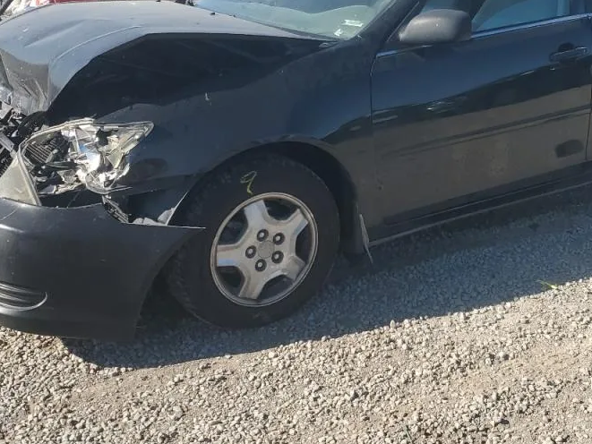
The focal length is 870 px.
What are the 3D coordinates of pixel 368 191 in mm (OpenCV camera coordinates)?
(300, -128, 3604)

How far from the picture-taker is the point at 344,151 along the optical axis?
137 inches

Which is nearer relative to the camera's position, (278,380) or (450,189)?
(278,380)

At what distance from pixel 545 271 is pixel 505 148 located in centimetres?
61

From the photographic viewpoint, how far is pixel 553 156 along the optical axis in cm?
409

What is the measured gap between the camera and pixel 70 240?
3.09 meters

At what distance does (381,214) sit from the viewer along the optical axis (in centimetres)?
368

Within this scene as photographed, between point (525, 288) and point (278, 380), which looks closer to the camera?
point (278, 380)

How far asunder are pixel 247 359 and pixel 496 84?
1.59 meters

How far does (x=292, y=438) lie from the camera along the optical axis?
2.92 metres

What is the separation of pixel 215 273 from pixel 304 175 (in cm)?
50

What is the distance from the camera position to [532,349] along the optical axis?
336cm

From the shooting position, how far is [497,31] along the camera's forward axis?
383cm

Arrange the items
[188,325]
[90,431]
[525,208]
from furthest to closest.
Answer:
[525,208] > [188,325] > [90,431]

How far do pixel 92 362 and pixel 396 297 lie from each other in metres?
1.26

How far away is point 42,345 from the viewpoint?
3554mm

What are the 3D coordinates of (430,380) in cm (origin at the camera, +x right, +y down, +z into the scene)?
(49, 57, 319)

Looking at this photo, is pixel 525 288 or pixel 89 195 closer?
pixel 89 195

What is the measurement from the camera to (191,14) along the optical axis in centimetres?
404

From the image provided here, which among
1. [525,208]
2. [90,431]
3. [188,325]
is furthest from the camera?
[525,208]

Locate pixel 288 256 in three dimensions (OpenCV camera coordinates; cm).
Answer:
(-3, 13, 353)

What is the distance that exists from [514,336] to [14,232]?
1.90 m

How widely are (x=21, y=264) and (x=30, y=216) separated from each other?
6.5 inches
